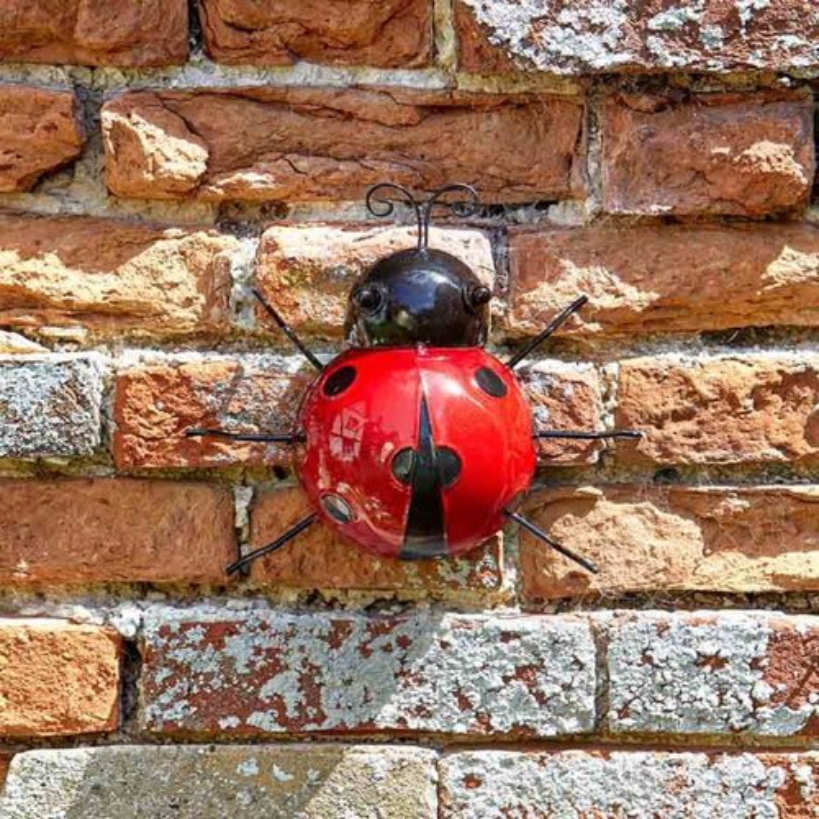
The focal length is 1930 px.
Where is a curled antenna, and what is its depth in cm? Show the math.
Pixel: (425, 205)
Edges: (367, 203), (479, 207)
Apparent size = √((479 − 367)² + (207 − 203)²) = 112 px
Real size ≈ 5.4 cm
Distance = focal length × real size ÷ apparent size = 1930 × 5.4 ÷ 112 = 93.1 cm
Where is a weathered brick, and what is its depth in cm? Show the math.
Pixel: (338, 143)
Edges: (105, 143), (577, 140)
Apparent size = √((577 − 105)² + (143 − 140)²) = 472 px
Real size ≈ 22.8 cm
Distance = focal length × real size ÷ apparent size = 1930 × 22.8 ÷ 472 = 93.2 cm
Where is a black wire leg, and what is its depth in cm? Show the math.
Pixel: (246, 436)
Edges: (185, 431), (303, 439)
Apparent size = √((303 − 185)² + (439 − 431)²) = 118 px
Real size ≈ 5.5 cm
Distance = focal length × real size ÷ apparent size = 1930 × 5.5 ÷ 118 = 90.0 cm
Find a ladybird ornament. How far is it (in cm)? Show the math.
Pixel: (416, 410)
Edges: (403, 557), (439, 190)
Apparent size = √((439 − 403)² + (557 − 190)²) = 369 px
Real size ≈ 16.5 cm
Distance = focal length × real size ÷ apparent size = 1930 × 16.5 ÷ 369 = 86.3 cm
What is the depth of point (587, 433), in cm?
91.3
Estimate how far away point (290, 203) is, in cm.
94.0
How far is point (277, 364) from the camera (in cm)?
92.8
